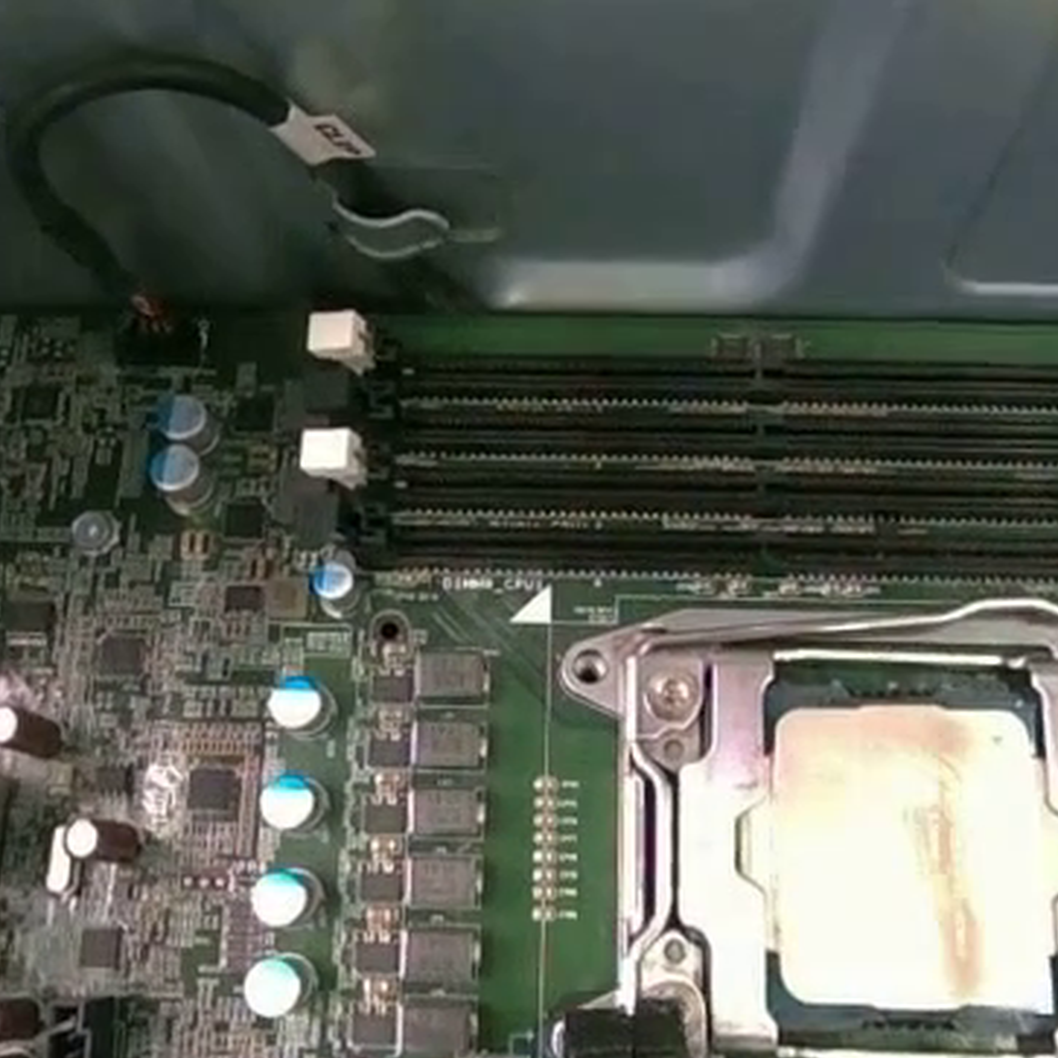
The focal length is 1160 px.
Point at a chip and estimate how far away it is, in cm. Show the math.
Pixel: (453, 674)
Edge pixels: (415, 674), (488, 674)
Apparent size = 488 - 415 = 73 px
True size ≈ 1.1 cm
Depth = focal length * true size / apparent size = 1160 * 1.1 / 73 = 17.5 cm
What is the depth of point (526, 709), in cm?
18.1
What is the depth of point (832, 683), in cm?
17.9
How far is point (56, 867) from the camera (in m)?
0.17
